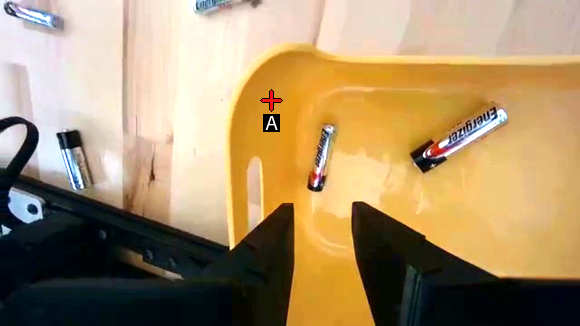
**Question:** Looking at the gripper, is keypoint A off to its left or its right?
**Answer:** Left.

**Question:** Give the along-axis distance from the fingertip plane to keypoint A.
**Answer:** 4 cm.

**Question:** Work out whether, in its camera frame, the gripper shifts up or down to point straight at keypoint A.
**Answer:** Up.

